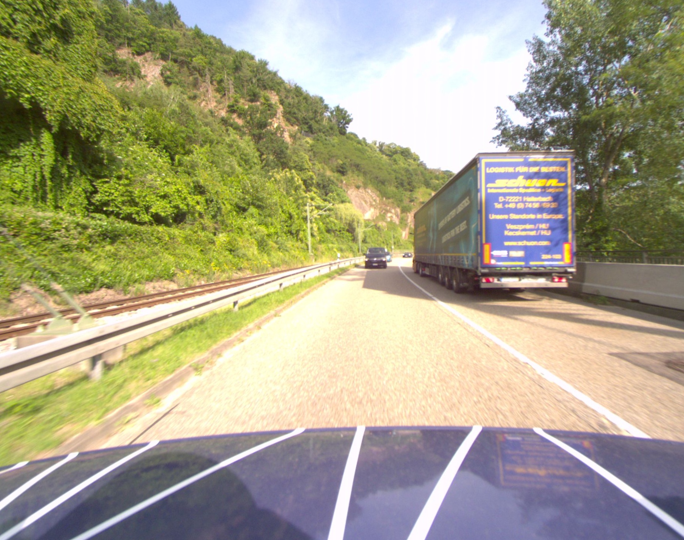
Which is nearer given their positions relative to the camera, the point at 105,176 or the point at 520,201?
the point at 520,201

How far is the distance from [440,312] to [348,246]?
60272 millimetres

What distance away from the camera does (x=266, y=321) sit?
8200 mm

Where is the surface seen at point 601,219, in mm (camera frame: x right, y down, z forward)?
(6006, -1172, 7531)

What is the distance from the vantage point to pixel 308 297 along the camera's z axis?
12.7 m

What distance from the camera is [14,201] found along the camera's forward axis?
15.0 metres

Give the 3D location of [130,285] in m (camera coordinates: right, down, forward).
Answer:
(-8.21, 0.59, 14.03)

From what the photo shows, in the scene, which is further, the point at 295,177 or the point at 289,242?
the point at 295,177

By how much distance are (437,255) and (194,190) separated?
20.1 metres

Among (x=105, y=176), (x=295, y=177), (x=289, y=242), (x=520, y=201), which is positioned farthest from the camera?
(x=295, y=177)

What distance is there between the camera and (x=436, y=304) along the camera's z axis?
1036cm

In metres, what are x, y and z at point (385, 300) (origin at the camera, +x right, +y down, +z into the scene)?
(1.48, 0.98, 11.40)

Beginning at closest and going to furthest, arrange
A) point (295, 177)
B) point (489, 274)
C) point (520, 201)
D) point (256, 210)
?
point (520, 201)
point (489, 274)
point (256, 210)
point (295, 177)

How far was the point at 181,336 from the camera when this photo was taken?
6123 mm

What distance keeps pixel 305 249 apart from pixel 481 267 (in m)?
33.5

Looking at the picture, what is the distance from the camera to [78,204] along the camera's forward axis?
1762cm

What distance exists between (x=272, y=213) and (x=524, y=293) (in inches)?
1337

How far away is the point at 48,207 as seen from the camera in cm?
1643

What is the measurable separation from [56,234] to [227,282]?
704cm

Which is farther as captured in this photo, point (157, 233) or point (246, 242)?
point (246, 242)

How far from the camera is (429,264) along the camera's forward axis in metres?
16.8

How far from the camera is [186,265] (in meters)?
18.0

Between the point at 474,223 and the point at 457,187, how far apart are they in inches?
92.7
